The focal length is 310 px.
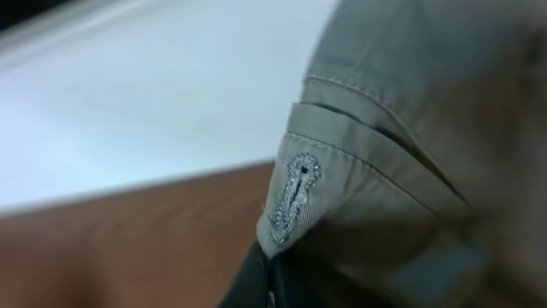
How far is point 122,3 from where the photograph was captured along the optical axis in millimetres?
364

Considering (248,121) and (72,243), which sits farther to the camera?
(72,243)

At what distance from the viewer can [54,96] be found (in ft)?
1.582

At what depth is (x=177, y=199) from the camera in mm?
652

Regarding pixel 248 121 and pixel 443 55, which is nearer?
pixel 443 55

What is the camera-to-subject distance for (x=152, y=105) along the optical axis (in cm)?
49.0

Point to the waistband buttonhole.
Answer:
[296,194]

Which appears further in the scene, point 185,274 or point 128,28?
point 185,274

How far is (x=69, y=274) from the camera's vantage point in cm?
64.7

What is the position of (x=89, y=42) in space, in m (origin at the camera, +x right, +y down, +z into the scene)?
(-0.246, -0.149, 0.399)

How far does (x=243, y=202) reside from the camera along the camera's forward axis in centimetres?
58.6

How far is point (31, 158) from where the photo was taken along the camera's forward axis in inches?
24.94

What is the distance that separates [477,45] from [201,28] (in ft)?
0.966

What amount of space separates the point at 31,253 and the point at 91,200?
186mm

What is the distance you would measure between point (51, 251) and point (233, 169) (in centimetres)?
49.1

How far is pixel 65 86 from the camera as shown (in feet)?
1.517

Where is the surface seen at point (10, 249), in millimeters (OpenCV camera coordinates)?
(-672, 244, 764)

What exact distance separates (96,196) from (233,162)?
0.400 m
